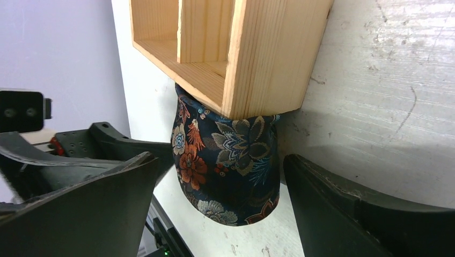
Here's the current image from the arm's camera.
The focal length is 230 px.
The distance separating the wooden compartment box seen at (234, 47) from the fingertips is 7.5 cm.
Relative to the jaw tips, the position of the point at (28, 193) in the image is lower.
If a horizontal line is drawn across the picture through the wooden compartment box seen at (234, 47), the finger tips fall below it.
